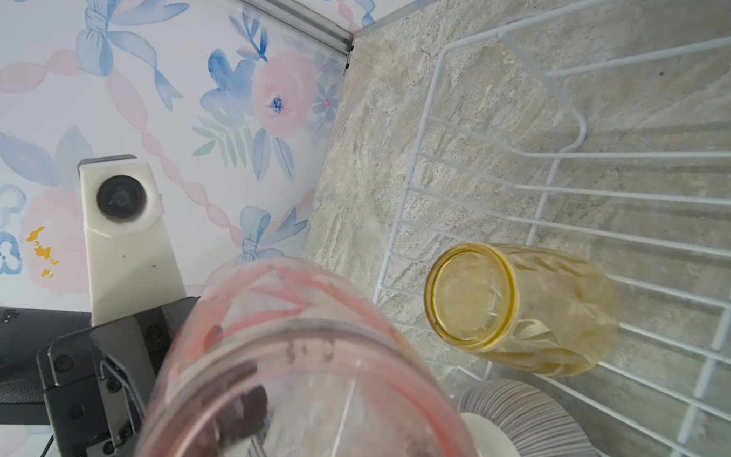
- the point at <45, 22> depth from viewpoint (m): 0.441
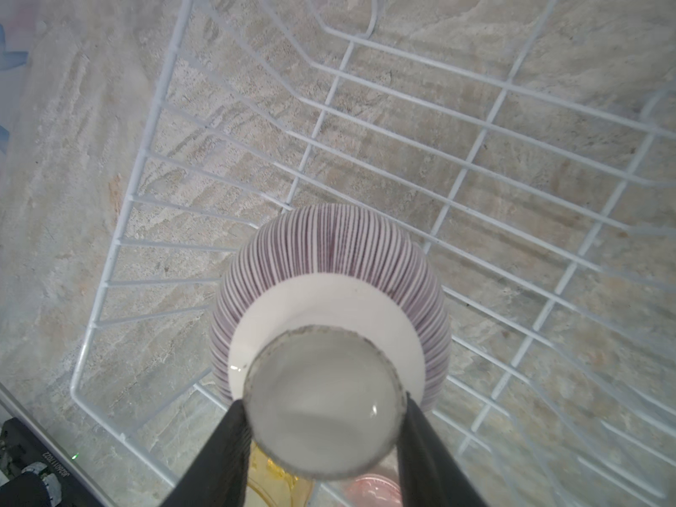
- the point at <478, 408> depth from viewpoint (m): 0.222
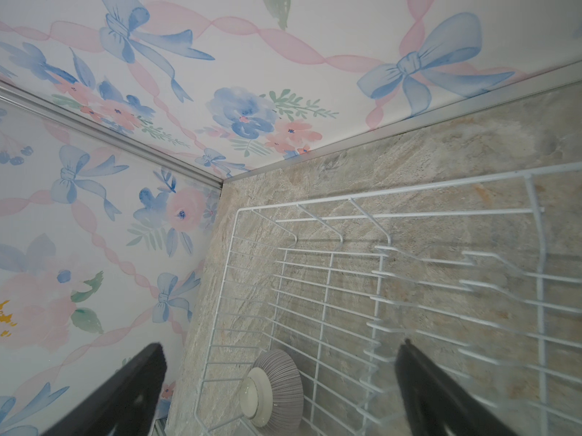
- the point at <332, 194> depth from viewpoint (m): 0.457
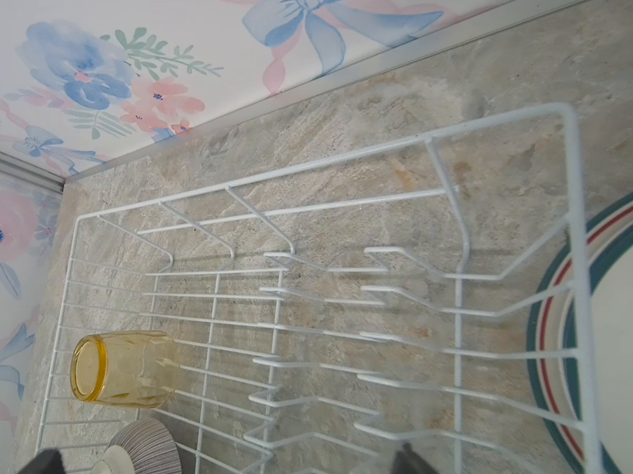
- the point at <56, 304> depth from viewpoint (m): 0.589
